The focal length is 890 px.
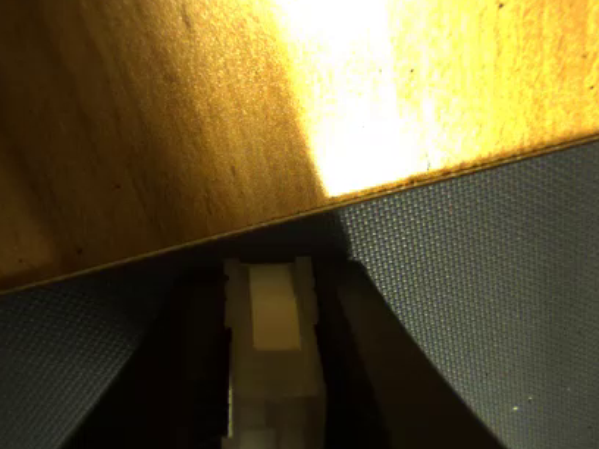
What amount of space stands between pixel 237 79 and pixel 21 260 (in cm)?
3.6

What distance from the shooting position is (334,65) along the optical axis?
106mm

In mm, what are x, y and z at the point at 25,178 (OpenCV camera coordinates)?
(-33, -6, 107)

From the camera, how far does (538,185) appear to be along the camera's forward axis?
0.125 m

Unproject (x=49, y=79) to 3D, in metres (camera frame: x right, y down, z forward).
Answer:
(-0.029, -0.016, 0.100)

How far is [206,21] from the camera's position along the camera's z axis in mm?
100

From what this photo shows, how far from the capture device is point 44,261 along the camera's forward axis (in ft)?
0.374

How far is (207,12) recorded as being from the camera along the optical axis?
10.0 cm

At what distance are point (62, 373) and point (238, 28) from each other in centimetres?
5.6

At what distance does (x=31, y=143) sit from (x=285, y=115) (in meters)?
0.031

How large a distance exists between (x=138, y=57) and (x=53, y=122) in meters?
0.013

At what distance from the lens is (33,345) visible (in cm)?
12.1

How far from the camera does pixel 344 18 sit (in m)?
0.103

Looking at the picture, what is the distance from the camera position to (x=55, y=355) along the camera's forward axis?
0.403 feet

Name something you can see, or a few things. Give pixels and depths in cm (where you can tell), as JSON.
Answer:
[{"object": "white terminal", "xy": [272, 398]}, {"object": "wooden table", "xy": [90, 60], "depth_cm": 10.0}]
